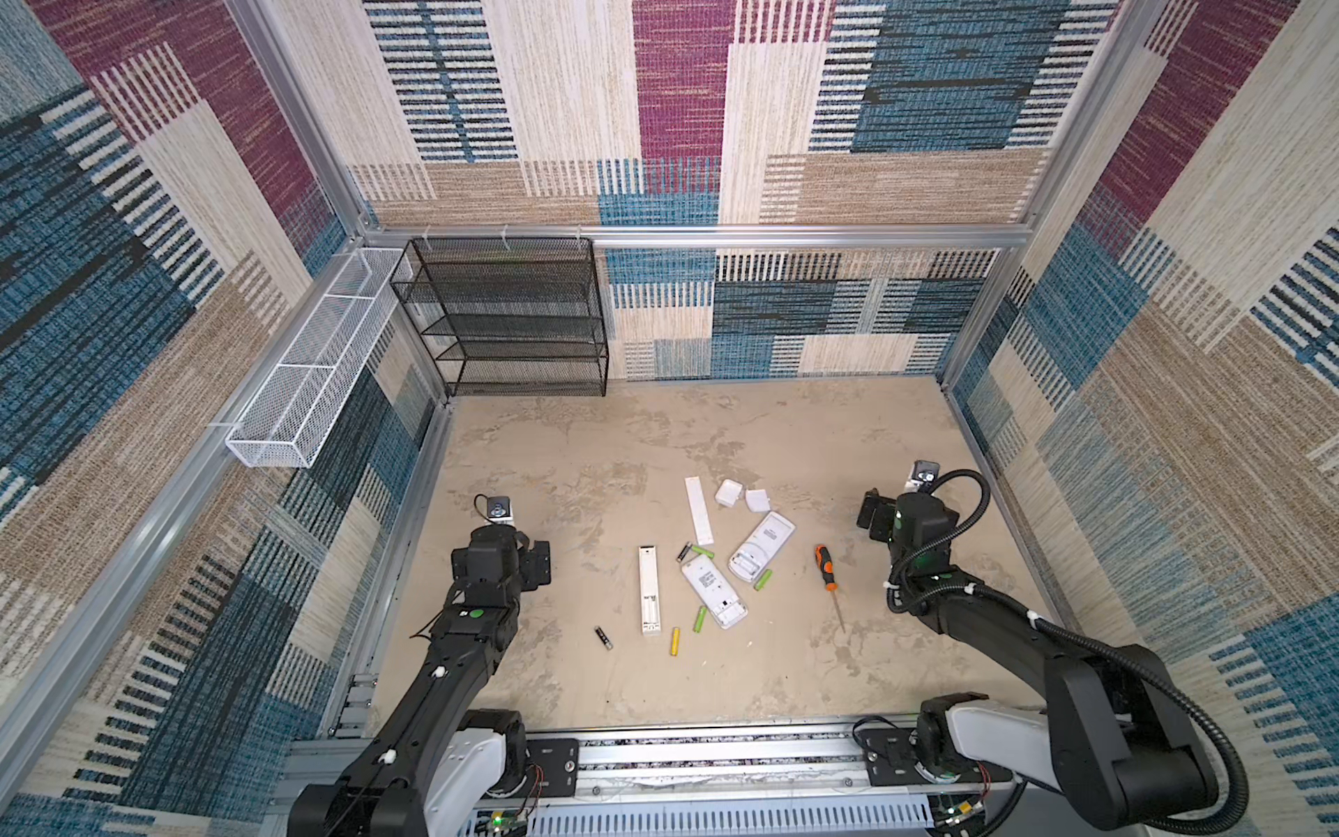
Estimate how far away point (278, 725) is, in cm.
74.3
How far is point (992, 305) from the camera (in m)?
1.111
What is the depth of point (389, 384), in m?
1.057
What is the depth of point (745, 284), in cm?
109.4
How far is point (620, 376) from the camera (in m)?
1.266
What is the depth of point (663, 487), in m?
1.062
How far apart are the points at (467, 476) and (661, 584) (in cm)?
46.3
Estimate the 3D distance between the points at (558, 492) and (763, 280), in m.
0.597
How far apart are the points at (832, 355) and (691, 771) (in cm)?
89.7
